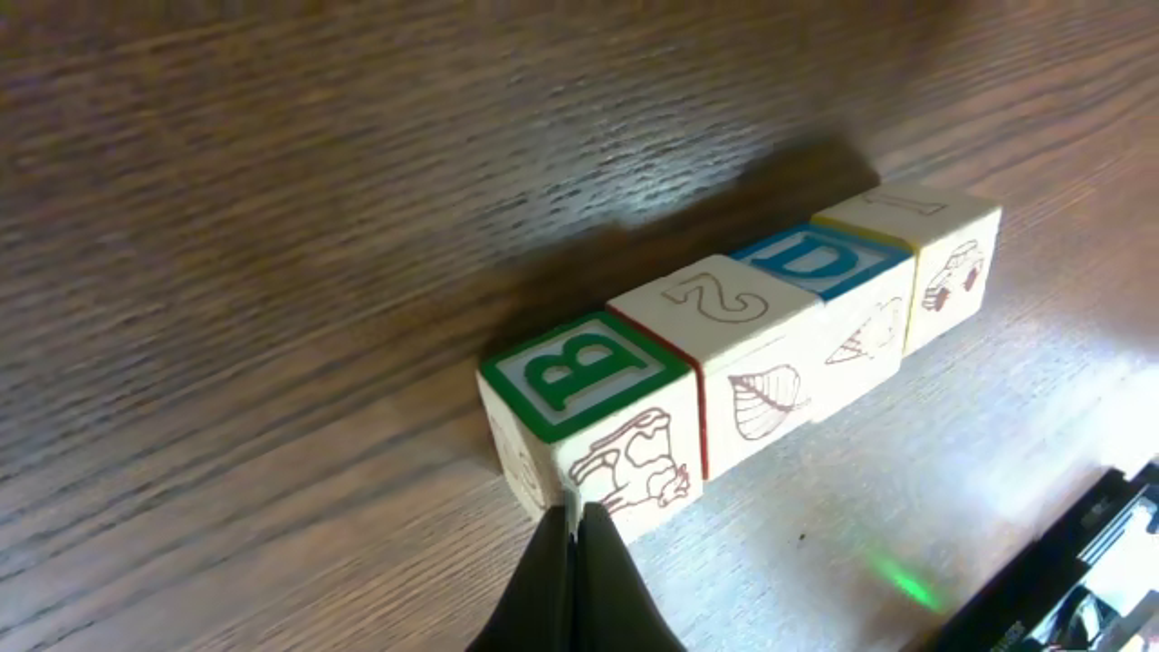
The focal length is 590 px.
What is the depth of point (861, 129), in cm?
14.6
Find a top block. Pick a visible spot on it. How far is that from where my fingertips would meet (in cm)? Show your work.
Where the fingertips would meet: pixel (575, 535), depth ≈ 9.5 cm
Top block: pixel (931, 220), depth ≈ 13.3 cm
Forward = object depth - fingertip depth = 13.3 - 9.5 = 3.8 cm
Right of the fingertips ≈ 8.1 cm
Down from the fingertips ≈ -5.8 cm
Straight-line distance = √(forward² + right² + down²) = √(3.8² + 8.1² + (-5.8)²) = 10.7 cm
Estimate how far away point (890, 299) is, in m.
0.123
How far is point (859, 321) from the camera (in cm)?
12.0
